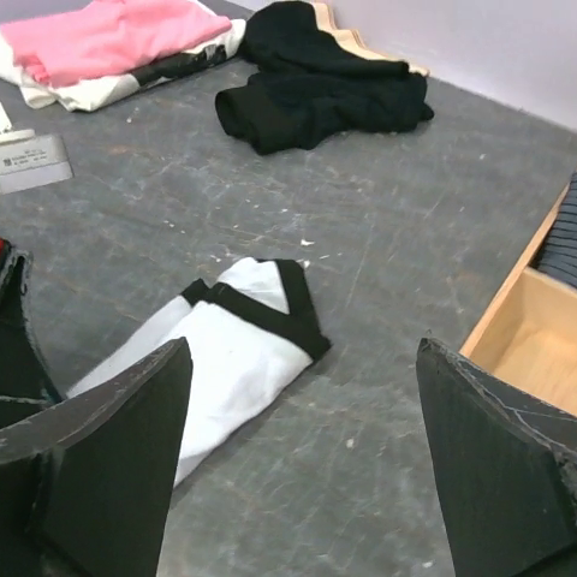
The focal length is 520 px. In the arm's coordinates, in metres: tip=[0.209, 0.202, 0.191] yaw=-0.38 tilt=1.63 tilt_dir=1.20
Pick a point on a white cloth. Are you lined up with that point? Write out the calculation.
White cloth: pixel (249, 329)
Going straight down, the gripper lands at: (284, 546)
Offset right in the picture ~ -0.029 m
Offset up in the picture ~ 0.124 m
Picture right, in the arm's axes = (cos(yaw), sin(yaw)) = (cos(-0.38), sin(-0.38)) = (0.929, -0.371)
Picture up, in the arm's axes = (-sin(yaw), cos(yaw)) = (0.371, 0.929)
Move = offset right * picture right + offset up * picture up = -0.029 * (0.929, -0.371) + 0.124 * (0.371, 0.929) = (0.019, 0.126) m
New position = tip + move = (0.209, 0.202) + (0.019, 0.126) = (0.228, 0.328) m
Distance to move = sqrt(0.019**2 + 0.126**2) = 0.127 m
Lined up (within 0.02 m)? 0.127 >= 0.02, so no
